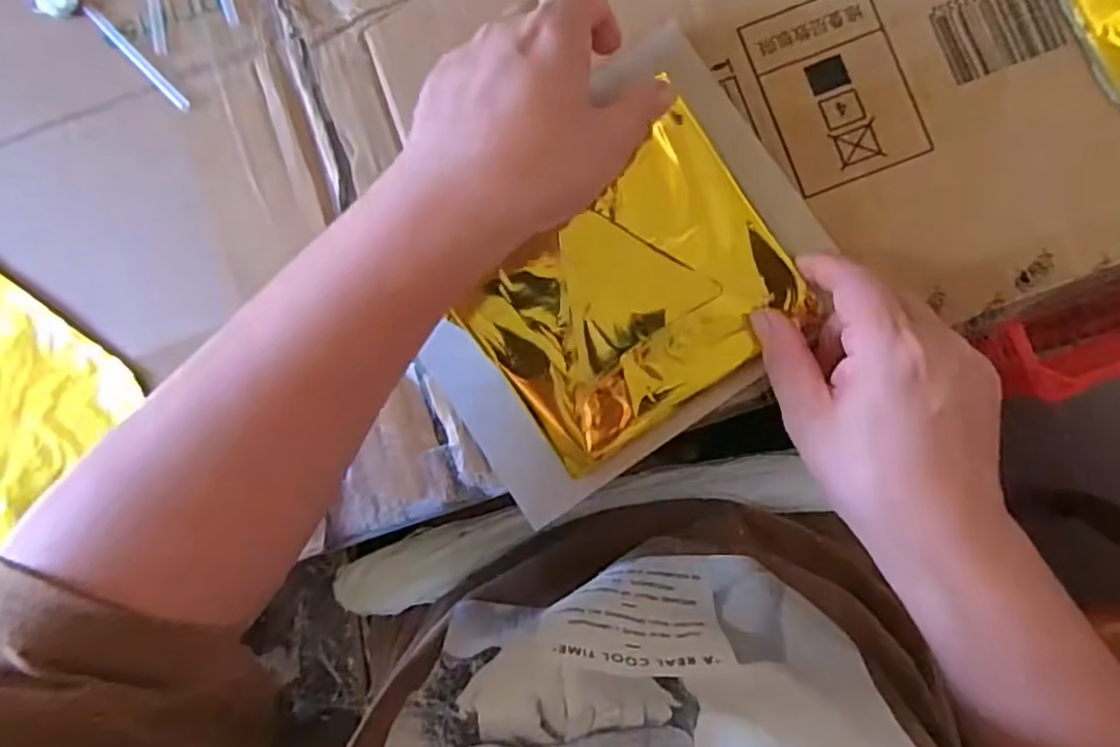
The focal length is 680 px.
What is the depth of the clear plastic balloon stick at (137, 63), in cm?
34.5
